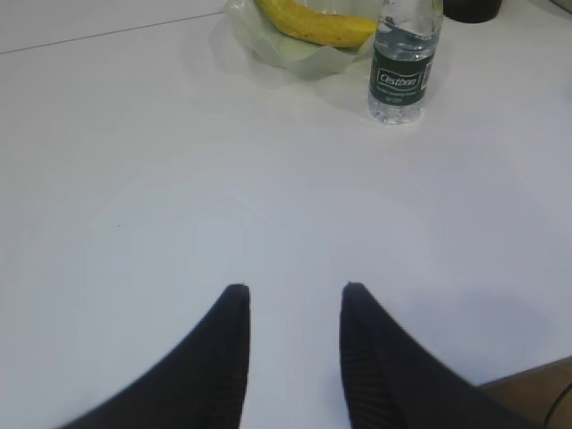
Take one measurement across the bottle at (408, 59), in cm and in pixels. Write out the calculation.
Actual size ≈ 5.6 cm
Edge pixels: (373, 53), (430, 64)
Size in the image = √((430 - 373)² + (64 - 53)²) = 58 px
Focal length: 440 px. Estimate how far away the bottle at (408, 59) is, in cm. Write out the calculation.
Distance from the camera = focal length × actual size / size in the image = 440 × 5.6 / 58 = 42.5 cm
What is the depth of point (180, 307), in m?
0.362
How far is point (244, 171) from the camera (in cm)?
45.3
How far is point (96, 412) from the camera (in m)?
0.065
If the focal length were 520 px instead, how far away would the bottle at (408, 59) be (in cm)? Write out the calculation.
Distance from the camera = focal length × actual size / size in the image = 520 × 5.6 / 58 = 50.2 cm
